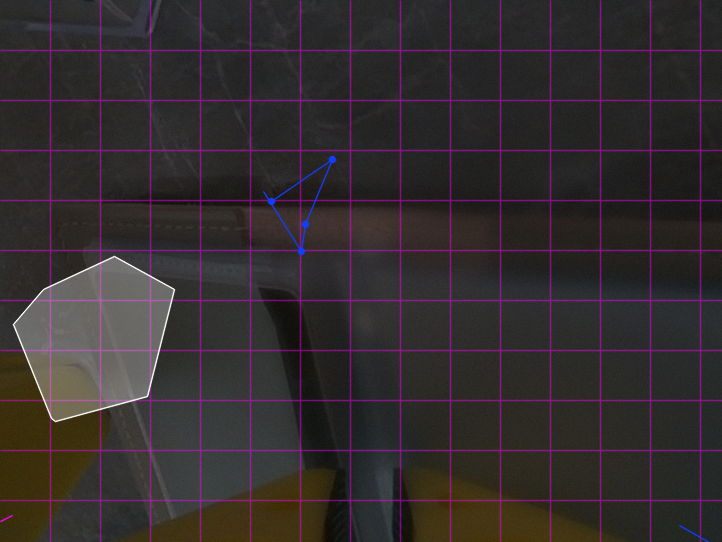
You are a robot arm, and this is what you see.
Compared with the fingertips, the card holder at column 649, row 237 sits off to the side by 3.0 centimeters to the right.
